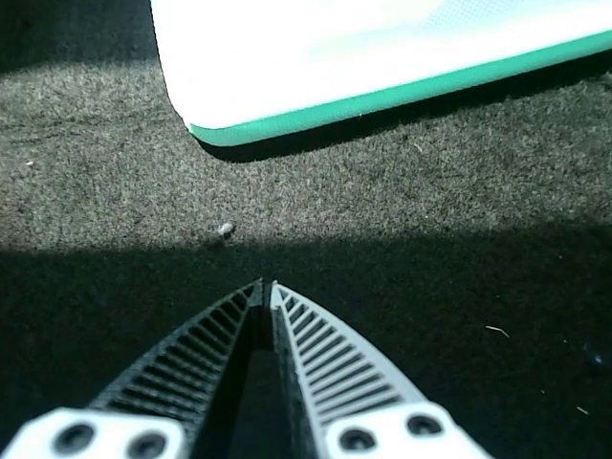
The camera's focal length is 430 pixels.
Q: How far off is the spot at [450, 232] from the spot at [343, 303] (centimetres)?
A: 4.5 centimetres
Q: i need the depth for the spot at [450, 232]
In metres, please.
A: 0.153 metres
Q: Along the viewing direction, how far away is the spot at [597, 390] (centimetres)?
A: 14.0 centimetres
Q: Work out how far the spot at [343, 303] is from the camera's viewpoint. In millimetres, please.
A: 151 millimetres
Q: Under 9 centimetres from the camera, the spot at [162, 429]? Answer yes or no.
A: yes
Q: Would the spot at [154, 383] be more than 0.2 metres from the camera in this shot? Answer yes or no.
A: no
